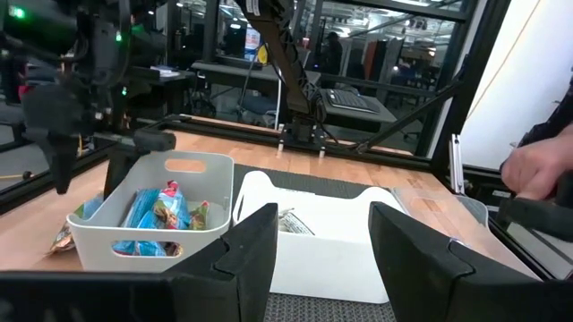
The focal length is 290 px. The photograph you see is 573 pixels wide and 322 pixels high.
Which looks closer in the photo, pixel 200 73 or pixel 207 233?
pixel 207 233

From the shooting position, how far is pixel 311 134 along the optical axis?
0.82m

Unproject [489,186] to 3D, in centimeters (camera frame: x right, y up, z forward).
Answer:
(55.5, -6.2, 79.5)

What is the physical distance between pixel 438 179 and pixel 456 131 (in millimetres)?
144

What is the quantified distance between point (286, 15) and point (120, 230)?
45.3cm

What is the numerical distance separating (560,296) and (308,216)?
395 millimetres

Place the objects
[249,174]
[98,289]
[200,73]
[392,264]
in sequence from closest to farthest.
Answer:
[98,289] < [392,264] < [249,174] < [200,73]

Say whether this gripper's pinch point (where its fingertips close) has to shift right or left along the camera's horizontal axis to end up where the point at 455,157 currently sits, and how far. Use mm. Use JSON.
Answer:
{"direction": "right", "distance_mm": 400}

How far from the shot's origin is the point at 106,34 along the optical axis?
0.28 meters

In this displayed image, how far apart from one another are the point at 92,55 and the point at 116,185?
0.14 m

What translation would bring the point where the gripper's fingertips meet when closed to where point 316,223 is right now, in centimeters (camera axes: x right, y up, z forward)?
(2.9, -6.6, 31.0)

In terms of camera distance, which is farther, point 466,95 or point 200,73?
point 200,73

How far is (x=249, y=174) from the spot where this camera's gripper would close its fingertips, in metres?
0.29

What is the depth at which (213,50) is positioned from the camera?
119.1 centimetres

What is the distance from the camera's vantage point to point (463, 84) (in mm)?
707

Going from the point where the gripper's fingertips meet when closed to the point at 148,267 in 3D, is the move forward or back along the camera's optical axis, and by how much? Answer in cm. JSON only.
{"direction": "forward", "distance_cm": 15.2}

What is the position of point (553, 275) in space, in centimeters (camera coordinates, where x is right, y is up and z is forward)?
(41.8, -17.5, 45.2)

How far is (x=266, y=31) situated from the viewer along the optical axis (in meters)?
0.55

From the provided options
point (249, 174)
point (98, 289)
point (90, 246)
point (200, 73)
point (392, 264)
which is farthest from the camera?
point (200, 73)

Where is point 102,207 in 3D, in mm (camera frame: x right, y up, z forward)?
(-196, -45, 301)

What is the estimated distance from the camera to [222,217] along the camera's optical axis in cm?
40.4

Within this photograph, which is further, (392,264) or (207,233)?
(207,233)

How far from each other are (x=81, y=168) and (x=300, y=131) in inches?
19.88

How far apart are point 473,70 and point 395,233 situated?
30.61 inches

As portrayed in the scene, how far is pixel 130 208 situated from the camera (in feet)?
1.14

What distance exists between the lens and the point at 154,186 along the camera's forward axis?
409 mm

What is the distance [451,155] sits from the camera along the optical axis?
28.44 inches
